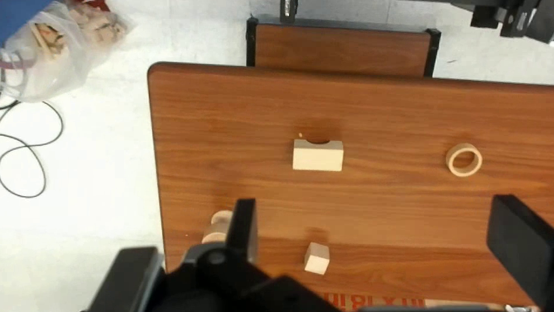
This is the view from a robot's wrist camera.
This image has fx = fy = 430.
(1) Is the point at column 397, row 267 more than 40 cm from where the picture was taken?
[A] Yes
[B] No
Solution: [A]
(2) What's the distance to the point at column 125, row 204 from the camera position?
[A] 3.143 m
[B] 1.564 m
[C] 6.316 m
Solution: [B]
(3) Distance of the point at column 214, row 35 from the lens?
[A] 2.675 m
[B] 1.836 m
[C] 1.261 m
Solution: [C]
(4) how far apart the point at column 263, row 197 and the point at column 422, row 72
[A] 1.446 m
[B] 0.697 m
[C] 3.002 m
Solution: [B]
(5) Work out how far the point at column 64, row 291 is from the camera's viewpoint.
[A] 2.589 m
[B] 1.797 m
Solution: [B]
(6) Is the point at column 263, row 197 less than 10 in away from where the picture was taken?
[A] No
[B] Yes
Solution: [A]
